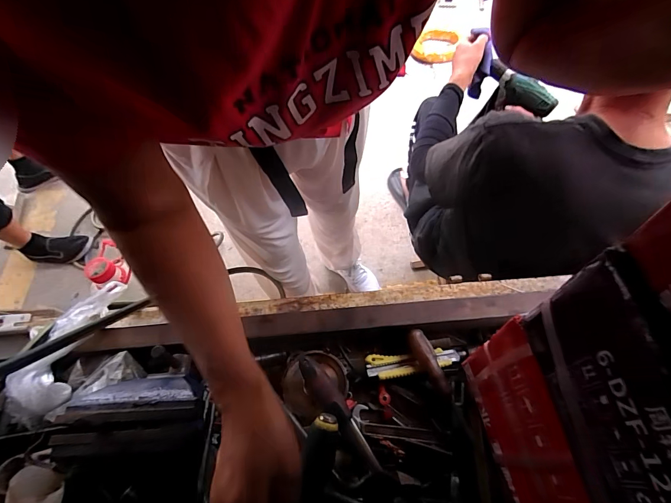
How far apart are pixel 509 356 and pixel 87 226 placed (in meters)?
1.667

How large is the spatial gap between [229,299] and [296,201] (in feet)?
0.912

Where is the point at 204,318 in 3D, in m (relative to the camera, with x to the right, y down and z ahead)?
(-0.124, 0.065, 0.343)

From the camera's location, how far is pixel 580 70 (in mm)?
254

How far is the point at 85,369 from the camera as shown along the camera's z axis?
522mm

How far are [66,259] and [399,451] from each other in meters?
1.511

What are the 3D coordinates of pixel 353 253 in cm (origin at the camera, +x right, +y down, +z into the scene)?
(6.3, 1.0, 121.5)

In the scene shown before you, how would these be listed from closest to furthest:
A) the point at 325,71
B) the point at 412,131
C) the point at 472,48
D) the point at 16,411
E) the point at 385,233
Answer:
the point at 325,71
the point at 16,411
the point at 472,48
the point at 412,131
the point at 385,233

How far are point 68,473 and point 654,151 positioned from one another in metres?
0.804

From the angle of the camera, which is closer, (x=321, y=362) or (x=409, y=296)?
(x=321, y=362)

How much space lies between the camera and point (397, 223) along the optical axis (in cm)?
145.2

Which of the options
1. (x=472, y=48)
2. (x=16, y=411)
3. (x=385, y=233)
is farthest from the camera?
(x=385, y=233)

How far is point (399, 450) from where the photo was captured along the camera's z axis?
0.481 meters

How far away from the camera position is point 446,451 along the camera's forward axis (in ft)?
1.553

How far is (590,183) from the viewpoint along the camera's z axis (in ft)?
1.734

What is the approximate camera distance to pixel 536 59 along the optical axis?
292 millimetres

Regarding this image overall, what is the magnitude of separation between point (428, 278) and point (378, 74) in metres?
1.078

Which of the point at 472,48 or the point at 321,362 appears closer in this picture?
the point at 321,362

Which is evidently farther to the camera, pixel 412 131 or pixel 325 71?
pixel 412 131

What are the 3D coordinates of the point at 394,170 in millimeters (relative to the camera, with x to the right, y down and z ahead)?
(254, -347, 1556)

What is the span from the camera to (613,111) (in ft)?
1.675

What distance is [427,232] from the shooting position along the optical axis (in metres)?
0.931

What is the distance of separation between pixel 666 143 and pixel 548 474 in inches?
19.11
